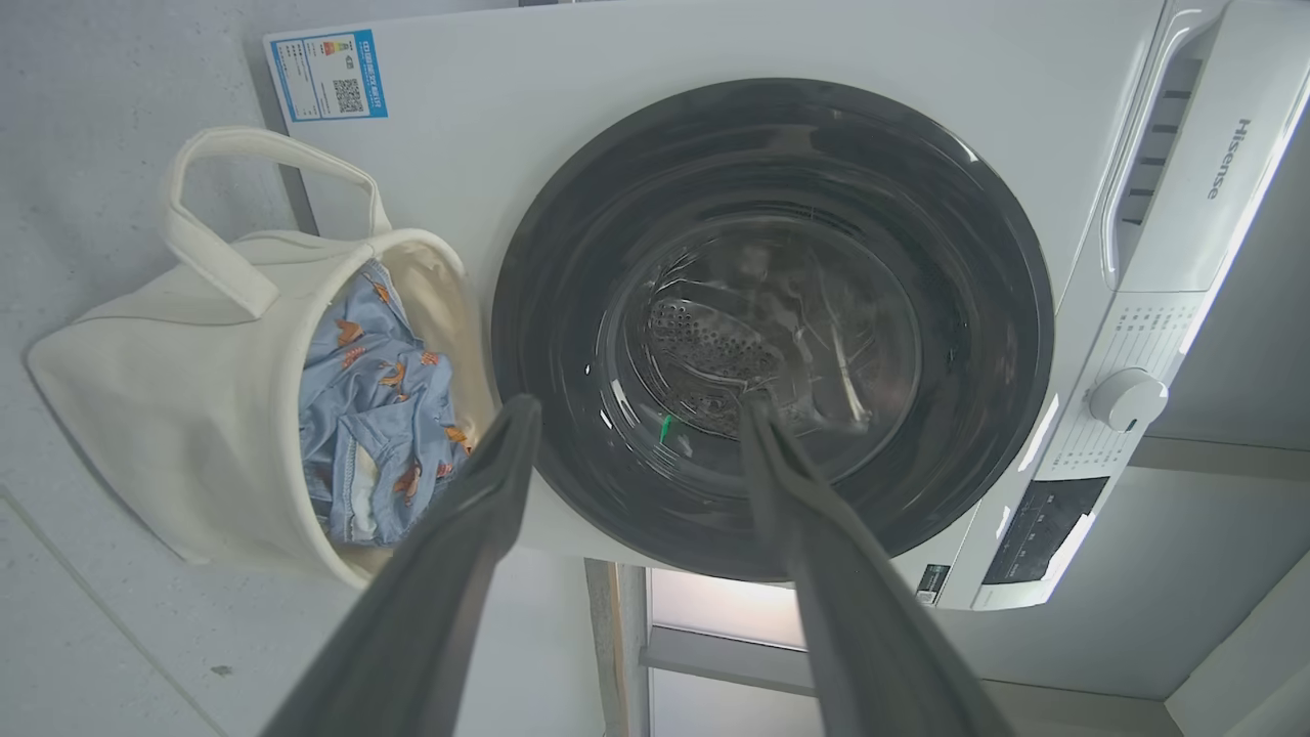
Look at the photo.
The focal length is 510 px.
direct distance the control dial located at column 1126, row 397–the door located at column 574, row 257 (centimetres): 48.2
the control dial located at column 1126, row 397 aperture needed (centimetres): 5.5
